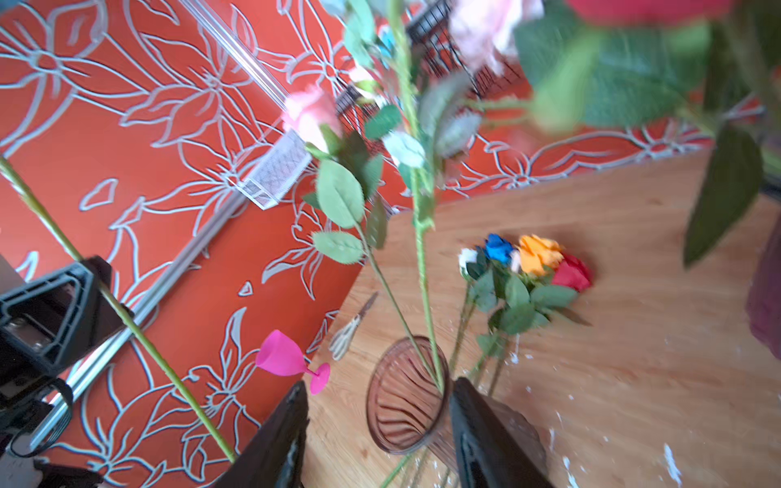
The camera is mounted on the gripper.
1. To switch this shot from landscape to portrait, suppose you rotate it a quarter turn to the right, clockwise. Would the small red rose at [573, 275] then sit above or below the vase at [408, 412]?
Below
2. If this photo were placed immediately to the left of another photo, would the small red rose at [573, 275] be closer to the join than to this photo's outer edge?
Yes
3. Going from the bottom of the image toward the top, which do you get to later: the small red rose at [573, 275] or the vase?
The small red rose
